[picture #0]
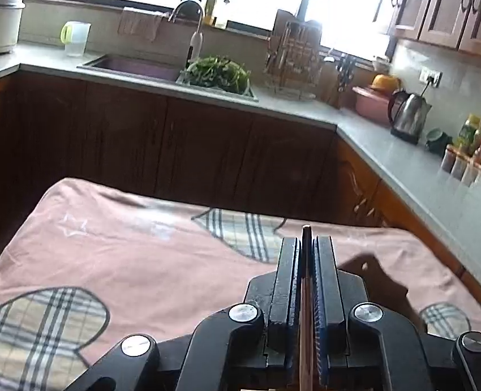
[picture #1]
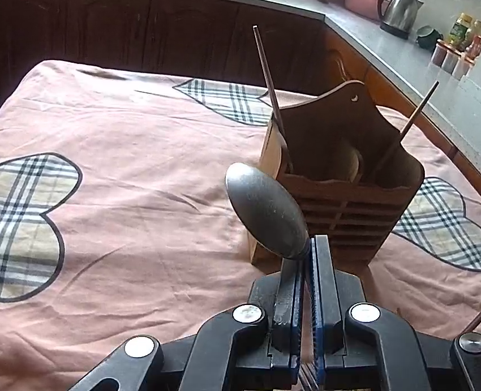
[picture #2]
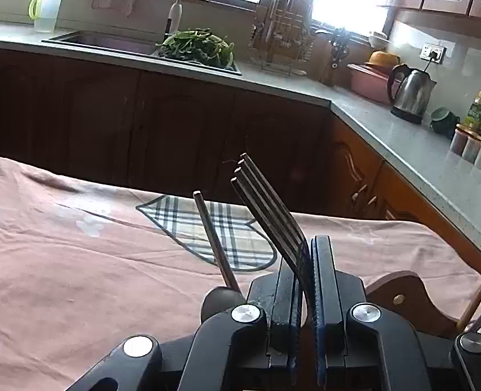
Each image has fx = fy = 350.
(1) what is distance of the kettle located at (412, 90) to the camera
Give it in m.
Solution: 1.282
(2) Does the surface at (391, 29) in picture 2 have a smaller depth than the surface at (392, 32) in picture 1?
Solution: nope
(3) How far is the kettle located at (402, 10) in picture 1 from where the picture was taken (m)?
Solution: 1.295
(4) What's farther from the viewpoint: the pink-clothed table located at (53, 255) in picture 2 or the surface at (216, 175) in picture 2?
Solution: surface at (216, 175) in picture 2
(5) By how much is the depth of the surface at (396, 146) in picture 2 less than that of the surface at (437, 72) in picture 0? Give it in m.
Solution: 0.652
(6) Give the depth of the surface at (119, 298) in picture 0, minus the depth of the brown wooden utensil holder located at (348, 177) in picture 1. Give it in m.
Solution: 0.143
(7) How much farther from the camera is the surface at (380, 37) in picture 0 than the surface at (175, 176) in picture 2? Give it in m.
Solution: 0.605
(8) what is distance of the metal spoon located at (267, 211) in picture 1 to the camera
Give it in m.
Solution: 0.109
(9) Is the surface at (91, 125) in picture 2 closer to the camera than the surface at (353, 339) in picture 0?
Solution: nope
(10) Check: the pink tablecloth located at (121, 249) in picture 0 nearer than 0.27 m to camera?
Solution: nope
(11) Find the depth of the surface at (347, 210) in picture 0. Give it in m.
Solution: 1.240
